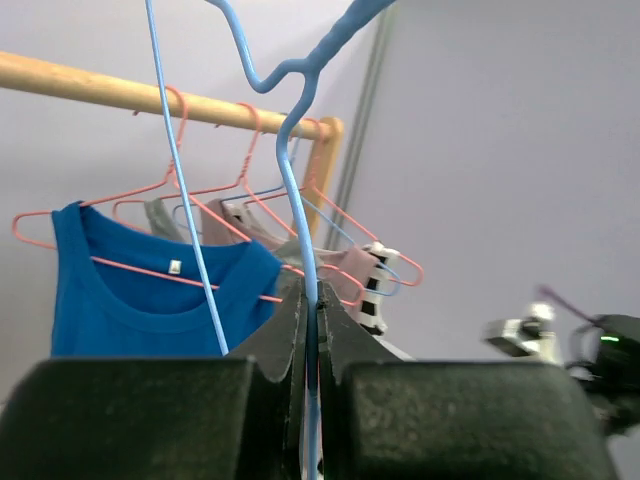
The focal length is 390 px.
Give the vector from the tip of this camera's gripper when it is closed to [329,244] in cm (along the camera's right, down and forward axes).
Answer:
(2.5, -1.7, 101.3)

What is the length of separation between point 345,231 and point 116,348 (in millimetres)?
753

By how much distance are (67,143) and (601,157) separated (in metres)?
0.93

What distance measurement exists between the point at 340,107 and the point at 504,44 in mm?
404

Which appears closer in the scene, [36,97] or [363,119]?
[36,97]

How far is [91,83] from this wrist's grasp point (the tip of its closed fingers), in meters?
0.35

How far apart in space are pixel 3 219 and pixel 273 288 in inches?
17.53

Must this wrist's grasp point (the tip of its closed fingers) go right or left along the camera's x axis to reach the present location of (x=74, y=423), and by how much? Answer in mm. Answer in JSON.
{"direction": "left", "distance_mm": 18}

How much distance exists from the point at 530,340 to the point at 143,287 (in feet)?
1.46

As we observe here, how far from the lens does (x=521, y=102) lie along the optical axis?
0.81 m

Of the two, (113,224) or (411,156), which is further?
(411,156)

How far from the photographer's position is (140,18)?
0.61 meters

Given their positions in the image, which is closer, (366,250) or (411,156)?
(366,250)

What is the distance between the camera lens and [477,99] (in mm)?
866

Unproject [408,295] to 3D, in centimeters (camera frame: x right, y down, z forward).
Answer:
(22.6, 13.5, 101.3)

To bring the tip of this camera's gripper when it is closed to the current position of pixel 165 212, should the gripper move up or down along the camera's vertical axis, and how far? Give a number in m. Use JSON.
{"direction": "up", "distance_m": 0.064}

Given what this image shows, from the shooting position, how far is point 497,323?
0.42m

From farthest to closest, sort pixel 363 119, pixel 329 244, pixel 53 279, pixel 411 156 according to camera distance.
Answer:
pixel 329 244 → pixel 363 119 → pixel 411 156 → pixel 53 279

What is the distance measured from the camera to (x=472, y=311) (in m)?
0.90

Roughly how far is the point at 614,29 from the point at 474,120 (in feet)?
0.91

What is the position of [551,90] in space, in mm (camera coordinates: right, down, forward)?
(458, -305, 768)

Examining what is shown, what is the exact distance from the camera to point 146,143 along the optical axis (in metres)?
0.69

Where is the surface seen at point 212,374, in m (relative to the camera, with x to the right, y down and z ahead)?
(-0.009, 0.011, 0.034)

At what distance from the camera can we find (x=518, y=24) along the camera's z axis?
0.80 metres

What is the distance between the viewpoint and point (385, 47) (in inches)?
40.13

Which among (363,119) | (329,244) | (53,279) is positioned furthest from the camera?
(329,244)

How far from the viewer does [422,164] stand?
3.162ft
